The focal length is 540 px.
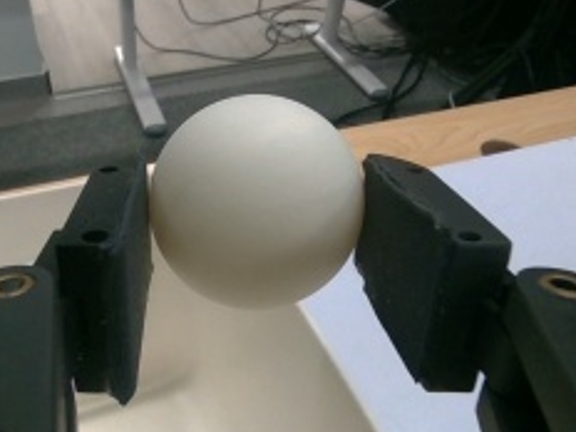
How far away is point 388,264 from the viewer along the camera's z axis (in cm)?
10.1

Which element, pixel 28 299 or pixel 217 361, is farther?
pixel 217 361

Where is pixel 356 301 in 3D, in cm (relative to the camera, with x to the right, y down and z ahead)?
(4.5, 5.8, 36.8)

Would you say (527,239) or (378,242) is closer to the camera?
(378,242)

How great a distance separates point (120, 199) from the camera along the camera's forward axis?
0.296 feet

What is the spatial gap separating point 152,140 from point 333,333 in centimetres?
134.8

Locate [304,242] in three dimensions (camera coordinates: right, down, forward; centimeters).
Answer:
(0.3, 0.5, 10.2)

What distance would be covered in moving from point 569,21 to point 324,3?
1198 mm

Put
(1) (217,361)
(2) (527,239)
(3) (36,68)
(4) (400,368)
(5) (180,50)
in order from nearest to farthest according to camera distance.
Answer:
(1) (217,361) < (4) (400,368) < (2) (527,239) < (3) (36,68) < (5) (180,50)

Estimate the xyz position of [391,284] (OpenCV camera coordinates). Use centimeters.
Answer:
(1.8, 1.2, 10.0)

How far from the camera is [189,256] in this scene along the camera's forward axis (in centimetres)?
10.3

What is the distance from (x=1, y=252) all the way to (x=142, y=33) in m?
2.050

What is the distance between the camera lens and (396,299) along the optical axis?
9.8 cm

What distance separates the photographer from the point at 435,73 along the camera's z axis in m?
2.129

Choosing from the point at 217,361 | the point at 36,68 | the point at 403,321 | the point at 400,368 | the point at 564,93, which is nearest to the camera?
the point at 403,321

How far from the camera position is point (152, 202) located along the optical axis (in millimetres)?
106

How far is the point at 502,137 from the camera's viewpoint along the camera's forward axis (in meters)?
0.598

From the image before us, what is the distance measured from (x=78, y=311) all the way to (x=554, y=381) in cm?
6.4

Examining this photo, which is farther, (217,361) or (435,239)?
(217,361)

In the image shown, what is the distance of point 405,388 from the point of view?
0.324m

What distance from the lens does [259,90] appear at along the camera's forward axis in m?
1.888

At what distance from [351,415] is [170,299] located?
5.30 inches

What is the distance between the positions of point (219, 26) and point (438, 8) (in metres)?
0.829
